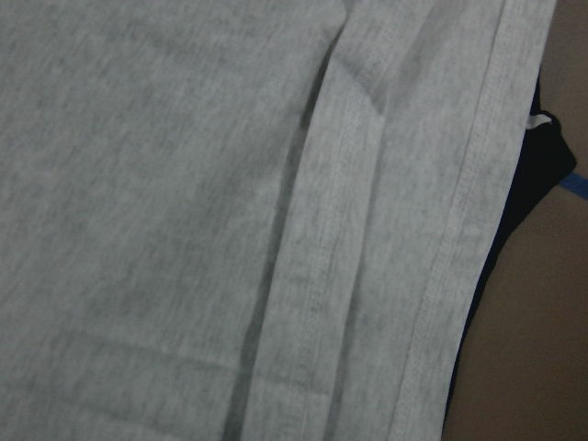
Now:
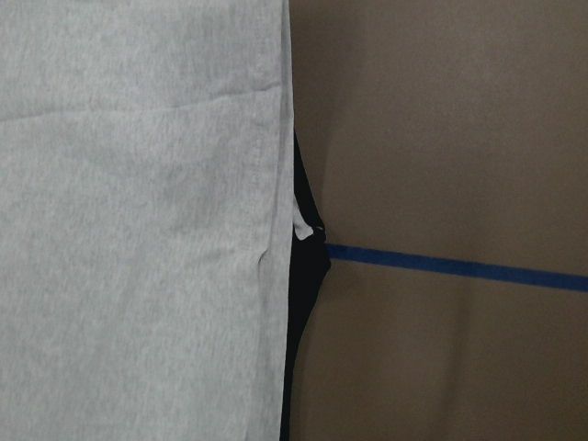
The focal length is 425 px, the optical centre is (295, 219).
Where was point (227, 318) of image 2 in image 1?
[399, 209]
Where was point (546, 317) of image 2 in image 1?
out of view
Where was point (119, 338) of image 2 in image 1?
[199, 186]
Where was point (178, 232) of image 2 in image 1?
[348, 52]
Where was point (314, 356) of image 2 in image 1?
[509, 306]
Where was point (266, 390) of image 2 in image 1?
[439, 340]
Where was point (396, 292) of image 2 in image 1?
out of view
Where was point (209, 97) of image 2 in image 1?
out of view
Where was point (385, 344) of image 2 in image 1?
out of view
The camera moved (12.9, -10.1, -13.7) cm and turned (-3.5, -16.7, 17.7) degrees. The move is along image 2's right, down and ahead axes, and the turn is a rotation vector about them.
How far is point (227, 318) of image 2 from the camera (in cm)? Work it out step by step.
Match in image 1: (399, 209)
Lens distortion: small
Without the rotation = (399, 209) rotated by (3.5, 16.7, -17.7) degrees = (530, 124)
Shift in x = 530 − 227 = 303 px
Pixels from centre = 530 − 295 = 235 px
Depth = (focal length × move right − pixels from centre × move ahead) ÷ shift = (425 × 12.9 − 235 × (-13.7)) ÷ 303 = (5482.5 − (-3219.5)) ÷ 303 = 8702 ÷ 303 = 28.7 cm
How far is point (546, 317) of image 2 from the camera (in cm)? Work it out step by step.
Match in image 1: out of view, so can't triangulate
Depth ≈ 26.5 cm
